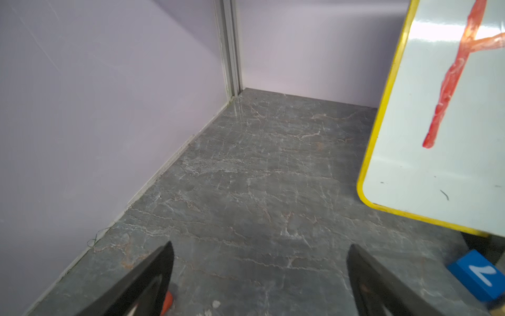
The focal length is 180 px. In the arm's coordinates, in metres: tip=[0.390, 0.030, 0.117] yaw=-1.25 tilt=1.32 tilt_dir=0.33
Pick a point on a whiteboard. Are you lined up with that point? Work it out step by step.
Whiteboard: at (440, 184)
Where the gripper would land if lowered vertically: (257, 304)
Error right in the image: about 0.189 m
Error up in the image: about 0.078 m
Image right, in the arm's axes = (cos(yaw), sin(yaw)) = (cos(-1.25), sin(-1.25)) = (0.315, -0.949)
Image up, in the arm's axes = (-sin(yaw), cos(yaw)) = (0.949, 0.315)
Move = error right * image right + error up * image up = 0.189 * (0.315, -0.949) + 0.078 * (0.949, 0.315) = (0.134, -0.155) m
New position = tip + move = (0.390, 0.030) + (0.134, -0.155) = (0.524, -0.125) m
Distance to move = sqrt(0.134^2 + (-0.155)^2) = 0.205 m
Lined up (within 0.02 m)? 0.205 >= 0.02, so no
